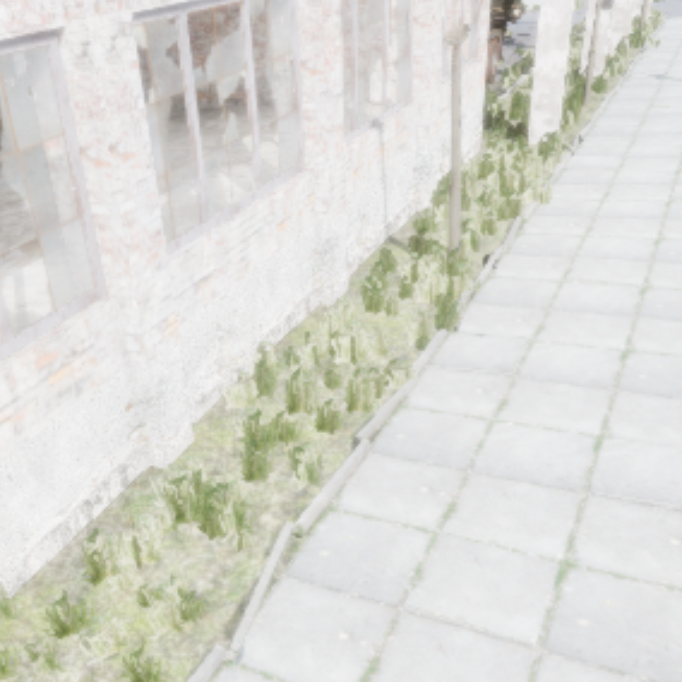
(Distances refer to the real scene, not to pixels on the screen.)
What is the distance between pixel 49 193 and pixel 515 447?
999cm

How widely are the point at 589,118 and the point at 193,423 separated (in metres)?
16.1

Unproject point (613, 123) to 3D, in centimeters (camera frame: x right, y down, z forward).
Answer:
(610, -489, 2062)

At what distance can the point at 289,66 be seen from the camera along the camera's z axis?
33.8 feet

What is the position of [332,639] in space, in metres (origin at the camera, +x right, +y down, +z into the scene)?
(-0.07, 2.24, 5.57)

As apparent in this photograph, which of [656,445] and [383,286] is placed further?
[383,286]

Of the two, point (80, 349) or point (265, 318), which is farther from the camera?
point (265, 318)

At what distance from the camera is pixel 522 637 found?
5.63 m

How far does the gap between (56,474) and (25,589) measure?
1.03m

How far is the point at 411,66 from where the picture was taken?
47.0 feet

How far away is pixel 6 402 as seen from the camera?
5699 mm

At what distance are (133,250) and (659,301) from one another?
282 inches

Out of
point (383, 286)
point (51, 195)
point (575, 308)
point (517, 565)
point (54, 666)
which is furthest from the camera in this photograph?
point (51, 195)

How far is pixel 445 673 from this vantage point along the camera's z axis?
531 cm

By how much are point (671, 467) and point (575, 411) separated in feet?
3.99

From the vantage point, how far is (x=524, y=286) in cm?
1167

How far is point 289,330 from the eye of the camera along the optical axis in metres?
10.6

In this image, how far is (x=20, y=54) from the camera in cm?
4379

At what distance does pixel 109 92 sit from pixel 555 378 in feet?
18.6

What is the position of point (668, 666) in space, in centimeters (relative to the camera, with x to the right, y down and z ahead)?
(214, 222, 543)

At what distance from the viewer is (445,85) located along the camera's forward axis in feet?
52.3

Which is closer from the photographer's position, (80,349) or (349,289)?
(80,349)

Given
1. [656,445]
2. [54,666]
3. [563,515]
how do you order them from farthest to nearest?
[656,445] → [563,515] → [54,666]
